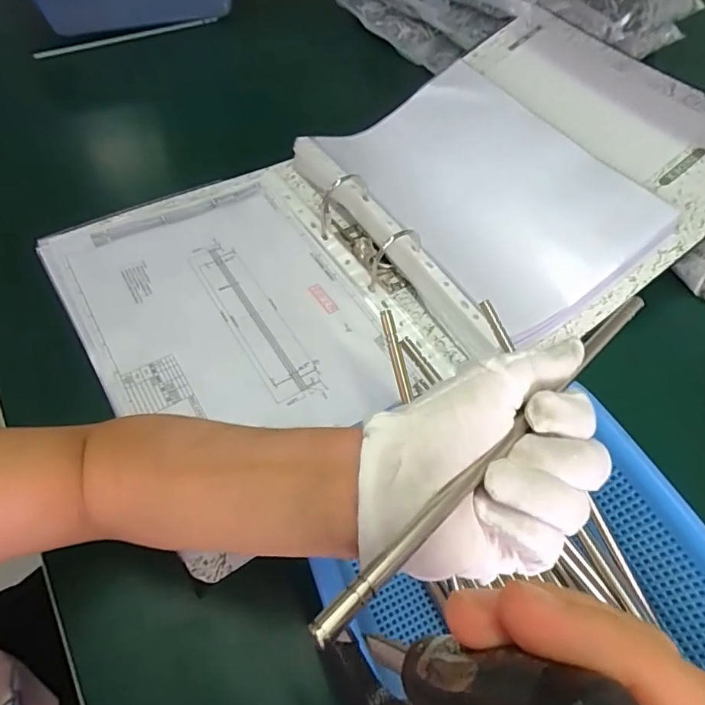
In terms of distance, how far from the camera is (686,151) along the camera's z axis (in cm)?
46.0

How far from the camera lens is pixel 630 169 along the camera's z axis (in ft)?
1.554

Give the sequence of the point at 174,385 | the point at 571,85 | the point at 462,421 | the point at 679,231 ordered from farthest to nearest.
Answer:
the point at 571,85
the point at 679,231
the point at 174,385
the point at 462,421

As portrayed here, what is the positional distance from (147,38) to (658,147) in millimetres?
622

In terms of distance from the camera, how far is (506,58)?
0.555 m

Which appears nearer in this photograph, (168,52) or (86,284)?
(86,284)

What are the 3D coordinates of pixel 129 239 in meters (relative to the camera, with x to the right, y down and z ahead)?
(-0.199, -0.102, 0.440)

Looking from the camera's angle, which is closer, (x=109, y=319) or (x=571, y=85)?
(x=109, y=319)

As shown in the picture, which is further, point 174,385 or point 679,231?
point 679,231

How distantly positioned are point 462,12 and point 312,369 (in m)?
0.536

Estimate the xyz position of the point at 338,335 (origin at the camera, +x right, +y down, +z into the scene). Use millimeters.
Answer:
(-12, -15, 417)

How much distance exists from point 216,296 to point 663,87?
1.617 ft

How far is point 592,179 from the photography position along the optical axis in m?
0.456

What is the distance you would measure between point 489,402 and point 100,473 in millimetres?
200

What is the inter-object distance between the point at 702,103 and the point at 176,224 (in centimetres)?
52.6

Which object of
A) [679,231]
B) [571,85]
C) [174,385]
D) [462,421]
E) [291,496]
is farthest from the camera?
[571,85]

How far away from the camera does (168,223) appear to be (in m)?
0.459

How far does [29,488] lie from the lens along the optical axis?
254 millimetres

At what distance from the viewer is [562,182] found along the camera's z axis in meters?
0.456

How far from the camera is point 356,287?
0.443m

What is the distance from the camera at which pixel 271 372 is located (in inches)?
15.43

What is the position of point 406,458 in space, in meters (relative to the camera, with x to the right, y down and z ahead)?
(0.020, 0.038, 0.184)

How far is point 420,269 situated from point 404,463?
0.909 ft
